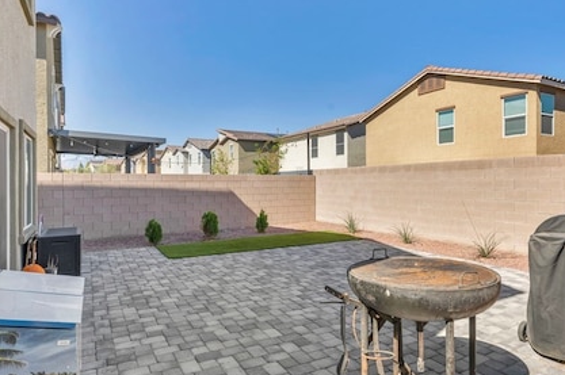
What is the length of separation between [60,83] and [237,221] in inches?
599

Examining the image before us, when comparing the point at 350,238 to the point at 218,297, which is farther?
the point at 350,238

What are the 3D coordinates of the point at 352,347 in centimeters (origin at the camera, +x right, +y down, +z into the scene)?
(79, 177, 406)

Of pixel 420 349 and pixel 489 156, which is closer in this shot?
pixel 420 349

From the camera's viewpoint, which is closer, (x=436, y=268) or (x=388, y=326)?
(x=436, y=268)

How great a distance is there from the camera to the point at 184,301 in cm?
589

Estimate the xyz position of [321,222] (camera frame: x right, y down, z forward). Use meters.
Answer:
(1.76, 1.56, 16.30)

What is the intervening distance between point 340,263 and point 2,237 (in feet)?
20.3

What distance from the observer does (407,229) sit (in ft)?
39.4

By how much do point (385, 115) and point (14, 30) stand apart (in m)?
14.6

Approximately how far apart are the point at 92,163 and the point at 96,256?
31.5m

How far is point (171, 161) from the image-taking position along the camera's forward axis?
1603 inches

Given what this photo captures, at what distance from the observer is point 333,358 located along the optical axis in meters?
3.85

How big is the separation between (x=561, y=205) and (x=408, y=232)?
4.58 meters

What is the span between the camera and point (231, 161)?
29.3m

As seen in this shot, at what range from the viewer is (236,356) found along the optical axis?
3.95m

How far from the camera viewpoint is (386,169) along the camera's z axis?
13.0m

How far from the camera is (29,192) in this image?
815cm

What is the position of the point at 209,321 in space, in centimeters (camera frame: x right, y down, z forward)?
(-96, 178, 499)

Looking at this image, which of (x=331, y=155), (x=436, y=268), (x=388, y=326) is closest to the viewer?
(x=436, y=268)

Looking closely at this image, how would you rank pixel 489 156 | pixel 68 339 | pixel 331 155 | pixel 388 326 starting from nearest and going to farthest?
pixel 68 339 → pixel 388 326 → pixel 489 156 → pixel 331 155

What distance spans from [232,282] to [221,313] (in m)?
1.69

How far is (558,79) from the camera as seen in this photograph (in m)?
12.1
